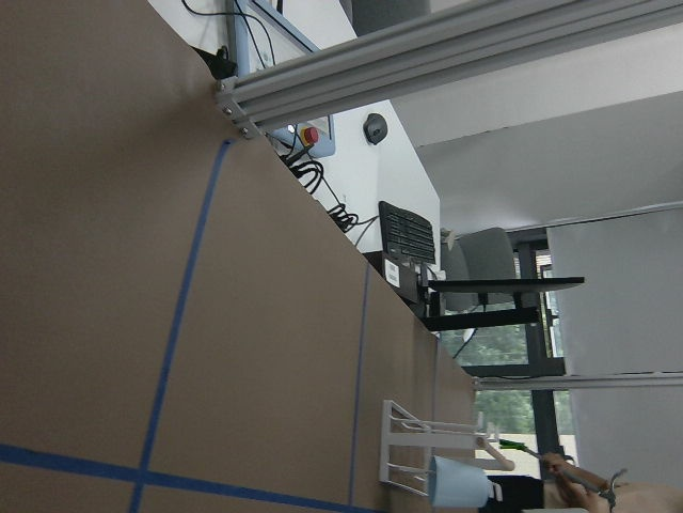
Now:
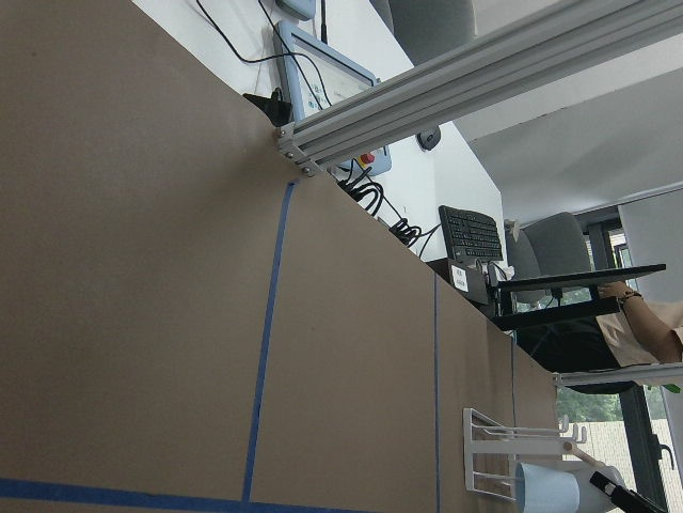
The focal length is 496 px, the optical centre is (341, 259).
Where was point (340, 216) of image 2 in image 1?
[276, 187]
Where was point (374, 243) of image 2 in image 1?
[308, 221]
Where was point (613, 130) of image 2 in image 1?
[548, 154]
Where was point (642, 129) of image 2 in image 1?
[575, 156]
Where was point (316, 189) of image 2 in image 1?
[253, 154]
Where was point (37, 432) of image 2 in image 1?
out of view
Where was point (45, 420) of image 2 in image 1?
out of view
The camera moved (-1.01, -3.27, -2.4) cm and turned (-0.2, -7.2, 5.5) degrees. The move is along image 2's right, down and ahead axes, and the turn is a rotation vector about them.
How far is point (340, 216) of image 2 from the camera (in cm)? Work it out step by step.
In image 1: (276, 187)
Lens distortion: small
With the camera's turn undone = (276, 187) rotated by (0.2, 7.2, -5.5) degrees = (332, 189)
Disparity in y = 189 − 216 = -27 px
Pixels from centre = 189 − 259 = -70 px
Depth = (focal length × move down − pixels from centre × move ahead) ÷ disparity = (496 × (-3.27) − (-70) × (-2.4)) ÷ (-27) = (-1621.92 − 168) ÷ (-27) = -1789.92 ÷ (-27) = 66.3 cm
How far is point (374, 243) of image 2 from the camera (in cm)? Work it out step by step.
In image 1: (308, 221)
Lens distortion: small
With the camera's turn undone = (308, 221) rotated by (0.2, 7.2, -5.5) degrees = (367, 220)
Disparity in y = 220 − 243 = -23 px
Pixels from centre = 220 − 259 = -39 px
Depth = (focal length × move down − pixels from centre × move ahead) ÷ disparity = (496 × (-3.27) − (-39) × (-2.4)) ÷ (-23) = (-1621.92 − 93.6) ÷ (-23) = -1715.52 ÷ (-23) = 74.6 cm
